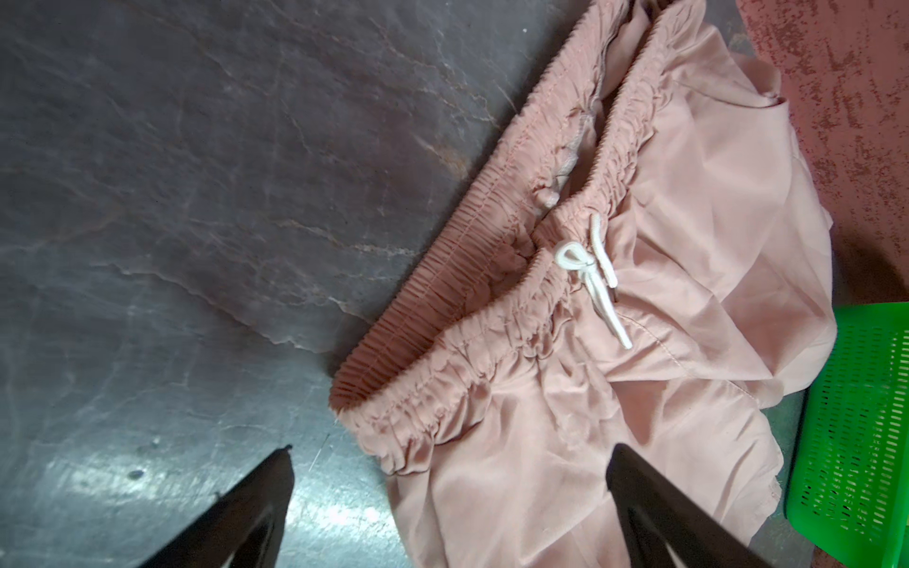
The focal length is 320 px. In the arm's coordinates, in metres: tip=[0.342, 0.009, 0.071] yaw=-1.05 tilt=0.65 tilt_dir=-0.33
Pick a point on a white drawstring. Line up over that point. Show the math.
White drawstring: pixel (573, 257)
Going straight down, the gripper lands at: (394, 407)
Gap right in the image ≈ 0.097 m
Gap up in the image ≈ 0.059 m
Image right, in the arm's axes = (cos(yaw), sin(yaw)) = (cos(-1.05), sin(-1.05)) = (0.498, -0.867)
Image up, in the arm's axes = (-sin(yaw), cos(yaw)) = (0.867, 0.498)
Move = gap right × image right + gap up × image up = 0.097 × (0.498, -0.867) + 0.059 × (0.867, 0.498) = (0.099, -0.055) m
Target = tip + move = (0.342, 0.009) + (0.099, -0.055) = (0.441, -0.046) m
Distance to move = √(0.099² + (-0.055)²) = 0.113 m
Lined up already (within 0.02 m)? 0.113 ≥ 0.02, so no
